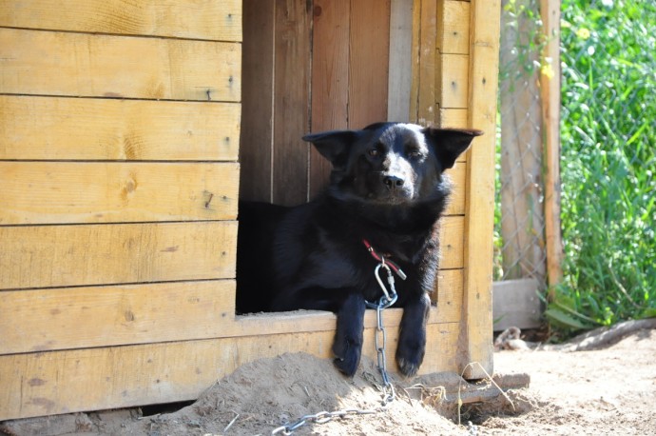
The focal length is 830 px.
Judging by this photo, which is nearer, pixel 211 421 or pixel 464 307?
pixel 211 421

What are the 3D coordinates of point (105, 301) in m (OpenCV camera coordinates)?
(-0.82, 0.31, 3.06)

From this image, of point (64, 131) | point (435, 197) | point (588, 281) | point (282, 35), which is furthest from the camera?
point (588, 281)

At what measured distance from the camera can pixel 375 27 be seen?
175 inches

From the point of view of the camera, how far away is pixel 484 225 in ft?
12.7

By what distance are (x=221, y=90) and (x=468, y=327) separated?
161 cm

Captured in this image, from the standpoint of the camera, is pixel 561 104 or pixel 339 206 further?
pixel 561 104

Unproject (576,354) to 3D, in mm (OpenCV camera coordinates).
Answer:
(1460, 801, 4871)

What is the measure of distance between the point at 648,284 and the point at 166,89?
3.64 metres

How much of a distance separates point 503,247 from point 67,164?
3.28m

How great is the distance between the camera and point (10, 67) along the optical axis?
9.34 ft

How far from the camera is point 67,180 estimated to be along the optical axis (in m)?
2.97

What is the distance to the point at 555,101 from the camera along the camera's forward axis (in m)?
5.33

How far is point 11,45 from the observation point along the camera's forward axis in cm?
284

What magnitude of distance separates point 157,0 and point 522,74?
290 cm

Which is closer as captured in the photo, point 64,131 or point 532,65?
point 64,131

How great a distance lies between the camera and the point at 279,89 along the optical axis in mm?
4570

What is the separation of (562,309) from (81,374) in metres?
3.39

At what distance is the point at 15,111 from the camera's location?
2.87 metres

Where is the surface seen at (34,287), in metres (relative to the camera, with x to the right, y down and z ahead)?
(-1.04, 0.24, 2.95)

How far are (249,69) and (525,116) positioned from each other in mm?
1871

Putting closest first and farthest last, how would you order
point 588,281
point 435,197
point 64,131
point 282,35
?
point 64,131 → point 435,197 → point 282,35 → point 588,281

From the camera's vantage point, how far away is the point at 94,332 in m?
3.05
